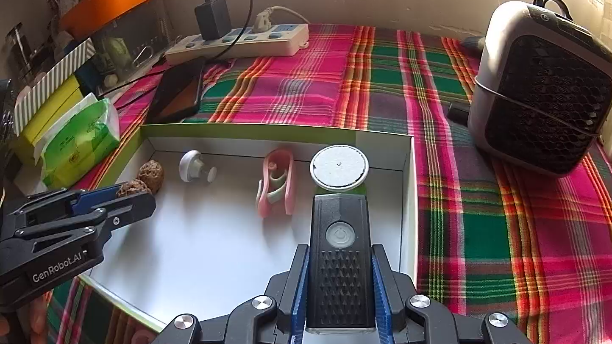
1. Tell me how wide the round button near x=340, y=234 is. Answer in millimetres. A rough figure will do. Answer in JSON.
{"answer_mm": 13}
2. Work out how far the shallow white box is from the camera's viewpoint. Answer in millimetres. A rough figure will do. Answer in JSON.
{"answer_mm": 151}
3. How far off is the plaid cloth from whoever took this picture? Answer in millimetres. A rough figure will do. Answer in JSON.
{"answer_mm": 144}
